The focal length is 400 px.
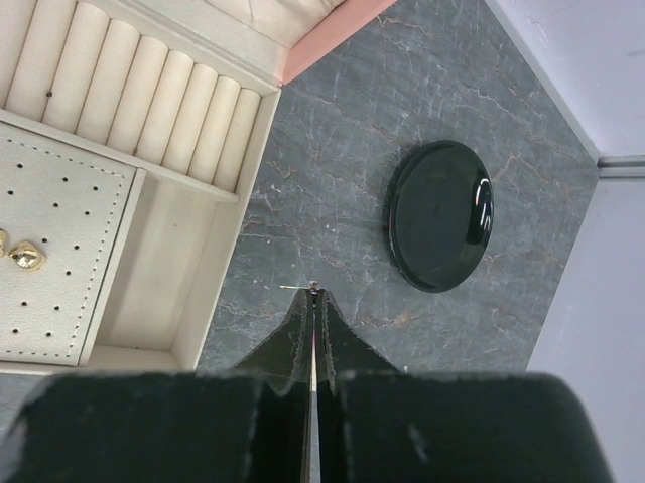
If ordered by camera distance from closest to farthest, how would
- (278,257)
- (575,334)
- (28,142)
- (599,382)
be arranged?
(28,142) → (278,257) → (599,382) → (575,334)

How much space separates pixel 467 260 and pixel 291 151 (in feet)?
0.749

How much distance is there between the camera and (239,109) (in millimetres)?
217

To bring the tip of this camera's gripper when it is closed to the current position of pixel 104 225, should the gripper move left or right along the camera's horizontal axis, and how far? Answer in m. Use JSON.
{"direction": "left", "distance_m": 0.100}

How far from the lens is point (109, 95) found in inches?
7.24

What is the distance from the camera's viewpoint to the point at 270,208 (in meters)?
0.310

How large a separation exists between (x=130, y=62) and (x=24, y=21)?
0.134ft

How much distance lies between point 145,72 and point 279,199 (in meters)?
0.142

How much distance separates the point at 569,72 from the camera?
0.486 m

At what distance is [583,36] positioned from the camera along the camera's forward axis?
43.3 centimetres

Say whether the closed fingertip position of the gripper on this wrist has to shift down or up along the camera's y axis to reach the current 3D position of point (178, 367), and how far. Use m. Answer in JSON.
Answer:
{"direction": "down", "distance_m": 0.048}

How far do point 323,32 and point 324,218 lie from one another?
0.170 metres

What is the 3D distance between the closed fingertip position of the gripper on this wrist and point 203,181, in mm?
102

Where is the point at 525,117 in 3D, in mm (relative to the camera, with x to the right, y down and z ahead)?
(246, -151, 470)

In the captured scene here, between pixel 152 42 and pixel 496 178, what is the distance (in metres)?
0.390

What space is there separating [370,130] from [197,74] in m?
0.184

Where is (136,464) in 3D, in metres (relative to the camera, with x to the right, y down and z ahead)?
(-0.014, 0.017, 0.029)

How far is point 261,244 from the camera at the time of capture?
310 mm

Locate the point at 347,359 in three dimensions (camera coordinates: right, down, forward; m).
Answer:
(0.006, 0.025, 0.083)

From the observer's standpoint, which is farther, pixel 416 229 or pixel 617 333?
pixel 617 333

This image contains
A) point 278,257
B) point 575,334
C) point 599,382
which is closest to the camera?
point 278,257

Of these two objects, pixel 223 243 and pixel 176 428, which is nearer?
pixel 176 428

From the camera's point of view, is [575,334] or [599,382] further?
[575,334]

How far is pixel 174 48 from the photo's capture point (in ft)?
0.639

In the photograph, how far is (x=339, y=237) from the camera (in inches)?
13.72

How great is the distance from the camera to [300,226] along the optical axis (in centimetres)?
32.7

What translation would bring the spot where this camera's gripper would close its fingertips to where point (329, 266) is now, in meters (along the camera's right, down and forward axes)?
(0.009, 0.000, 0.198)
